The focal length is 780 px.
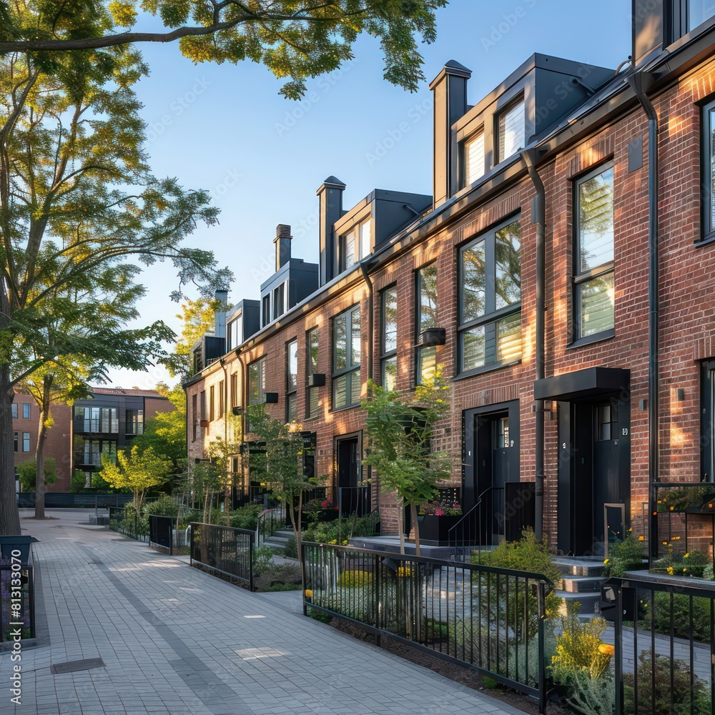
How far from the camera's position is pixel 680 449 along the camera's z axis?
9.10 m

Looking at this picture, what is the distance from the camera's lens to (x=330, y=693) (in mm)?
6051

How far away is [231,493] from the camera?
26.7 metres

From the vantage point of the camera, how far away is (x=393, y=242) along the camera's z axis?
55.2 ft

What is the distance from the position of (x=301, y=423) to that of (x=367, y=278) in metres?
5.95

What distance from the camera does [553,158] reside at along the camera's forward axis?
1188cm

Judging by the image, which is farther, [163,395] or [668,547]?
[163,395]

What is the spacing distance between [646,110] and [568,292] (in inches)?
107

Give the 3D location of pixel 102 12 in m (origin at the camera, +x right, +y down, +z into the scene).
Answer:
(-3.27, -4.43, 10.00)

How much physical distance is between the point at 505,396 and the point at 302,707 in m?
7.83

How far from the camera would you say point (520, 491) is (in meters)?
11.7

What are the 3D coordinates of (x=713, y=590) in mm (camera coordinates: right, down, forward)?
(1897, 1245, 4156)

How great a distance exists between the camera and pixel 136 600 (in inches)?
440

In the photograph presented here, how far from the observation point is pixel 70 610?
1023cm

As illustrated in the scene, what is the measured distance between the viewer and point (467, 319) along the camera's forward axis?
14.3m

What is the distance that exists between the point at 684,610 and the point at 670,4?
7.72 metres

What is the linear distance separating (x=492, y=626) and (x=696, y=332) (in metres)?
4.66

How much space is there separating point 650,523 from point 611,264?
12.0 feet

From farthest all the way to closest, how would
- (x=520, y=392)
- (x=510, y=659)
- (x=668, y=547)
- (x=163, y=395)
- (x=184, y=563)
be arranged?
(x=163, y=395), (x=184, y=563), (x=520, y=392), (x=668, y=547), (x=510, y=659)

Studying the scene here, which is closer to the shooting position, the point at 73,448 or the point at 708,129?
the point at 708,129

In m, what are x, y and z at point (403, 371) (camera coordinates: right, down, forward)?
(0.96, 0.29, 16.27)

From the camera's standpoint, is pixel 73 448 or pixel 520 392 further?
pixel 73 448

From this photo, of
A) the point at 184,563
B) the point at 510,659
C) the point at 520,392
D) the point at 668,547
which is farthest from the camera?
the point at 184,563
